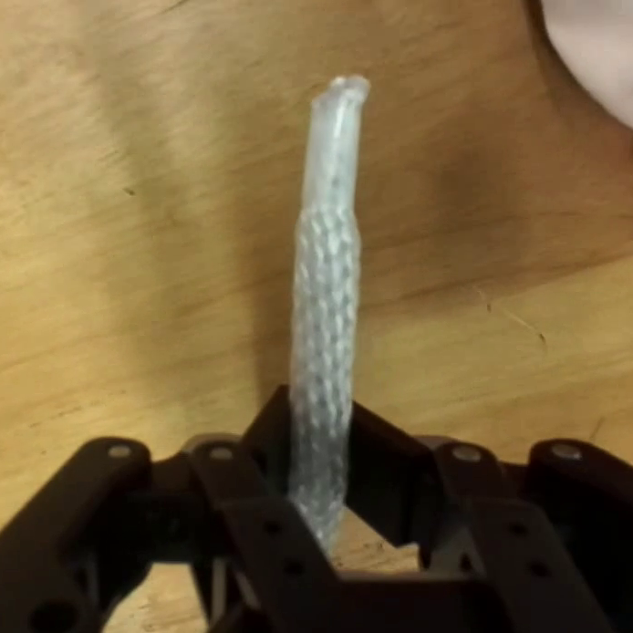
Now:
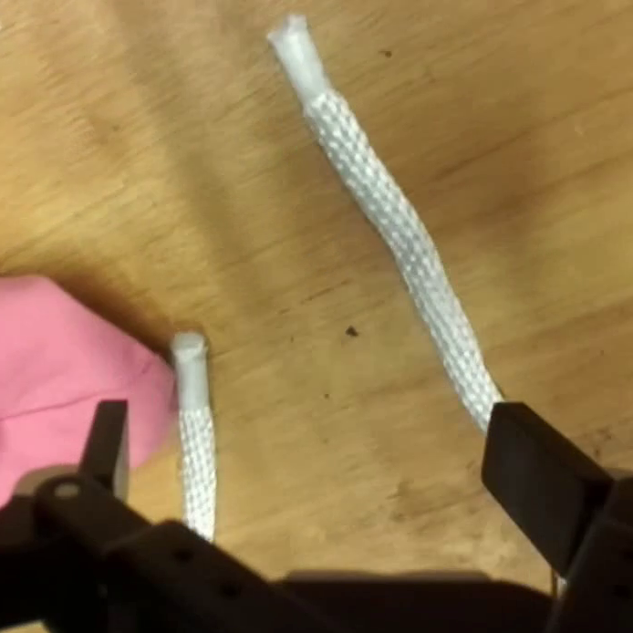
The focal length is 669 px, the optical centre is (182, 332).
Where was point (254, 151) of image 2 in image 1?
[0, 269]
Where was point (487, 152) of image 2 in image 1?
[226, 295]
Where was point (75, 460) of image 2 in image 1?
out of view
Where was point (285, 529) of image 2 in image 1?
hidden
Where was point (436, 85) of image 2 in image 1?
[176, 228]
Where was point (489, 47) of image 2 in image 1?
[225, 200]
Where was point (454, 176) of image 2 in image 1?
[196, 314]
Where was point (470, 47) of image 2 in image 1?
[207, 197]
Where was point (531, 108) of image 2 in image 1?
[265, 259]
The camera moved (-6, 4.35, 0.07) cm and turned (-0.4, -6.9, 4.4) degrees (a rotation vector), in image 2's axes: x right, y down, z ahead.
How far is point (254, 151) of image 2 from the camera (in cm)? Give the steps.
In image 1: (0, 269)
Lens distortion: small
With the camera's turn undone = (0, 269) rotated by (0.4, 6.9, -4.4) degrees = (80, 277)
Parallax in x = 80 - 254 = -174 px
Pixels from centre = 80 - 182 = -102 px
Depth = (focal length * move right - pixels from centre * move ahead) / parallax = (669 * (-6) - (-102) * 0.07) / (-174) = (-4014 - (-7.14)) / (-174) = -4006.86 / (-174) = 23.0 cm
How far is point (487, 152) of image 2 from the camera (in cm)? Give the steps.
In image 1: (226, 295)
Lens distortion: small
With the camera's turn undone = (226, 295) rotated by (0.4, 6.9, -4.4) degrees = (305, 283)
Parallax in x = 305 - 487 = -182 px
Pixels from centre = 305 - 182 = 123 px
Depth = (focal length * move right - pixels from centre * move ahead) / parallax = (669 * (-6) - 123 * 0.07) / (-182) = (-4014 - 8.61) / (-182) = -4022.61 / (-182) = 22.1 cm
